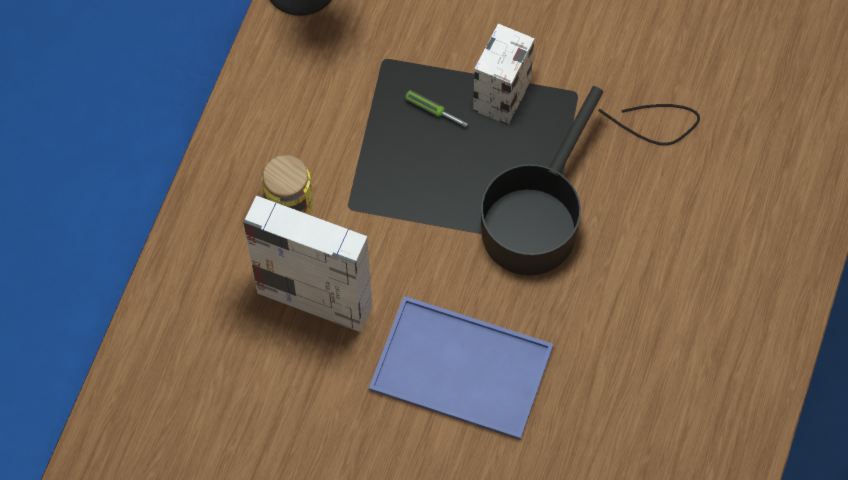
Pixel (607,140) appears at a camera distance of three hundred seventy-nine centimetres.
From the box at (309,263) to the screwdriver at (431,106) it is forty-eight centimetres.
A straight line from pixel (743,434) to the pot at (535,208) would be fifty-four centimetres long.
